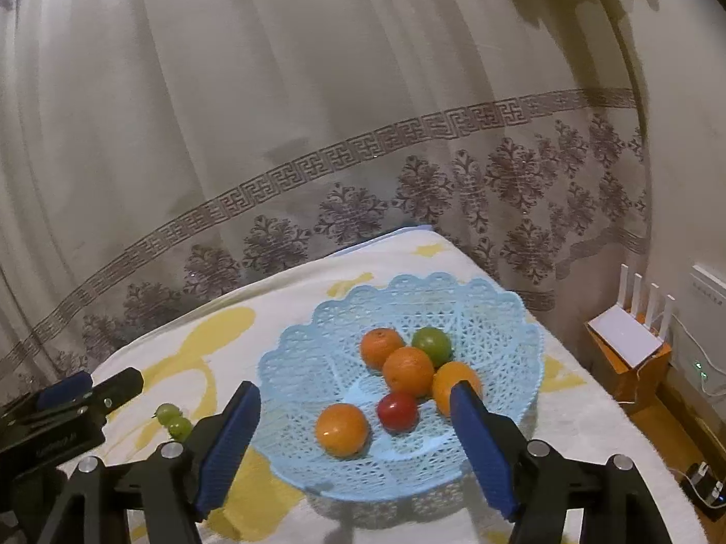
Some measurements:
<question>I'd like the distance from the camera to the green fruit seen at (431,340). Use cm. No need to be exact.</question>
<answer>The camera is 25 cm from the green fruit seen at (431,340).</answer>
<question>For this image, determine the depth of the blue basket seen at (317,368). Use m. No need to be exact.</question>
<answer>It's about 0.28 m away.</answer>
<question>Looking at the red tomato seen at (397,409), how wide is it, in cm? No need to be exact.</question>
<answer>Best guess: 3 cm.</answer>
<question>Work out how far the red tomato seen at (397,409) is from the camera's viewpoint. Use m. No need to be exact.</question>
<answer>About 0.21 m from the camera.</answer>
